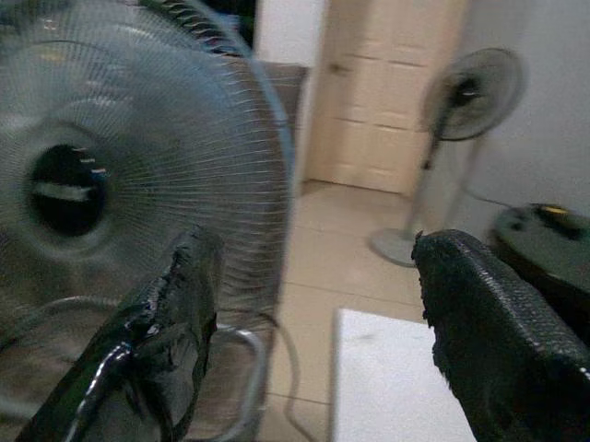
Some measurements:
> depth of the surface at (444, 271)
Approximately 0.082 m.
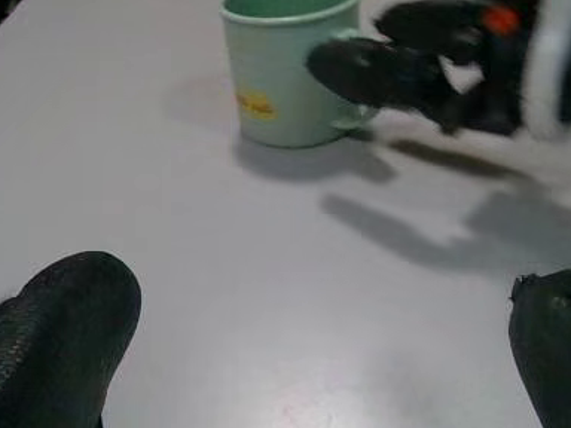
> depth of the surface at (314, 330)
Approximately 0.257 m.
